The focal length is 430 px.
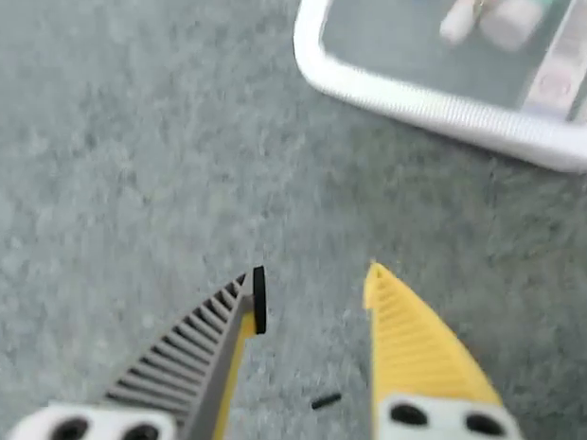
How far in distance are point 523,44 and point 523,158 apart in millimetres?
48

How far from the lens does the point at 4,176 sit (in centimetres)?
18.8

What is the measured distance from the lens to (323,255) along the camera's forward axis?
7.23 inches

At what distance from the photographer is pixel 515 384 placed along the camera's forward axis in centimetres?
18.2

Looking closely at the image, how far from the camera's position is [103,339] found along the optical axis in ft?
0.61

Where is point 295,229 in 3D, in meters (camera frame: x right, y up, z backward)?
(0.001, -0.004, -0.184)

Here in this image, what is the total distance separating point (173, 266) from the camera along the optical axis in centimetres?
18.5

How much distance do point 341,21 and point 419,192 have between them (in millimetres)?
81

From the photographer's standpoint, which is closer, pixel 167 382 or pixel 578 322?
pixel 167 382

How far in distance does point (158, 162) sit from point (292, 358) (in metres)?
0.10

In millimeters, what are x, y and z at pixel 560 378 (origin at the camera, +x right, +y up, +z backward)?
(110, -65, -182)

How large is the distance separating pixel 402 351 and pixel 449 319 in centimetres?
9.8

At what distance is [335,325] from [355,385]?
0.086 ft

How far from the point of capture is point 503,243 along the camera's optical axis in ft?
0.59

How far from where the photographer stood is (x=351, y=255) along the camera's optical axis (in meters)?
0.18

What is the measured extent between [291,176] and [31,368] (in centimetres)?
14.2

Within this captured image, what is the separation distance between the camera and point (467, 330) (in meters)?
0.18

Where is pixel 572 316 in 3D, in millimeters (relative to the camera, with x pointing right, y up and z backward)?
(114, -39, -181)

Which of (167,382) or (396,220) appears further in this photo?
(396,220)

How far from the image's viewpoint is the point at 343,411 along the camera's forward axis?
18.4 centimetres

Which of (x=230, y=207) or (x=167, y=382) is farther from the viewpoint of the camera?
(x=230, y=207)
